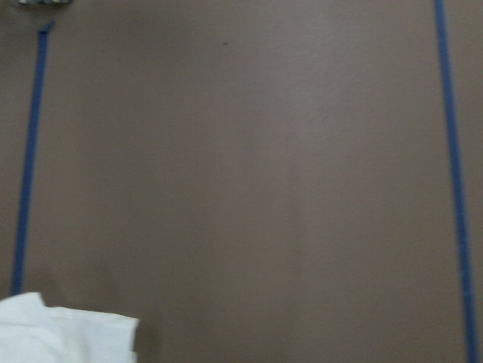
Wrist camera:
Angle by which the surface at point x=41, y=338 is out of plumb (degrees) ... 89°
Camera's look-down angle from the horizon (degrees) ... 79°
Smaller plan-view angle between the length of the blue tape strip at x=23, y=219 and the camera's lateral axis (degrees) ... 90°
